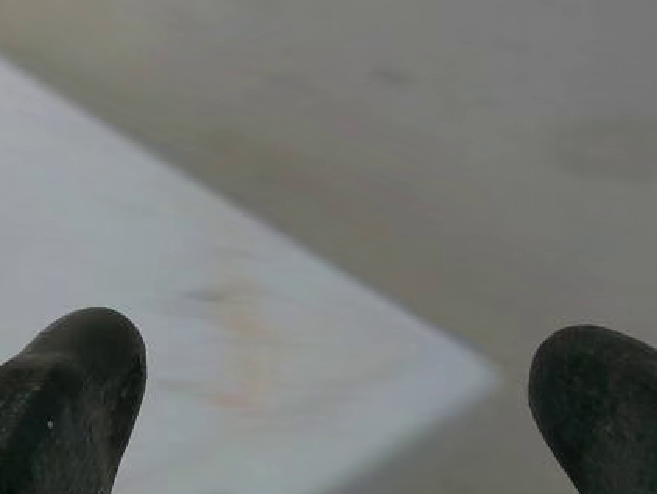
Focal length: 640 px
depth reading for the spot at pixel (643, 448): 3.0 in.
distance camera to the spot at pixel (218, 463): 7.3 in.
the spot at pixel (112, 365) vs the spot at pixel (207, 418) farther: The spot at pixel (207, 418).
